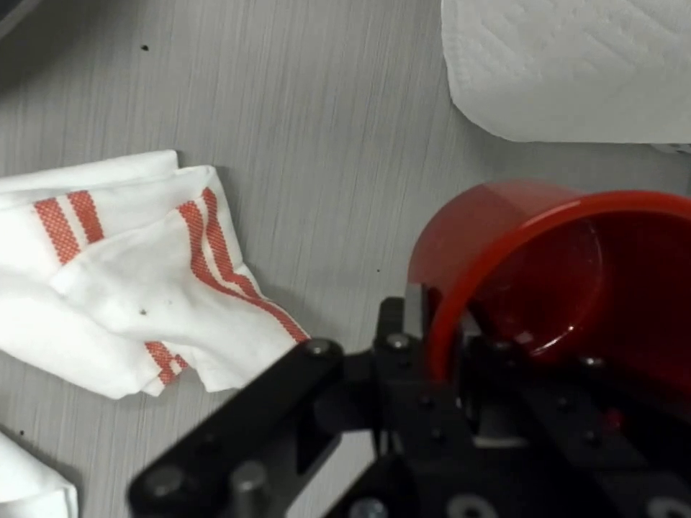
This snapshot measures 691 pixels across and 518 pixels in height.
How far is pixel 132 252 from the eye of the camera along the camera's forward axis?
0.24 m

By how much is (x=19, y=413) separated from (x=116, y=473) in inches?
2.69

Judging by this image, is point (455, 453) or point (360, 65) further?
point (360, 65)

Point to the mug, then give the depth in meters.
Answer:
(614, 281), 0.206 meters

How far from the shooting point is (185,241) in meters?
0.27

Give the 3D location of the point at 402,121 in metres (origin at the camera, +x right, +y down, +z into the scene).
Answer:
(0.038, -0.093, 0.358)

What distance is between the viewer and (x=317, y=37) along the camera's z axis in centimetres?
32.0

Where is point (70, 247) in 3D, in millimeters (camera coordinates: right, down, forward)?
(-123, -5, 231)

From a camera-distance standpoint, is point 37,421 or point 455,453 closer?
point 455,453

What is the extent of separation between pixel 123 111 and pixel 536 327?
0.23m

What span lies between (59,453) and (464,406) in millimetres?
262

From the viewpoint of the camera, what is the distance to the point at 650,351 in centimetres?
18.7

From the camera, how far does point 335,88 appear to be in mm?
332

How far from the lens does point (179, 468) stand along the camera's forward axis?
8.5 centimetres

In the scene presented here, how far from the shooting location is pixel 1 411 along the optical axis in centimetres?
28.2

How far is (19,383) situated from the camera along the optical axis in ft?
0.93

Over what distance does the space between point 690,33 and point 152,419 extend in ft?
1.11

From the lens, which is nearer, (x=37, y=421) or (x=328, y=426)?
(x=328, y=426)
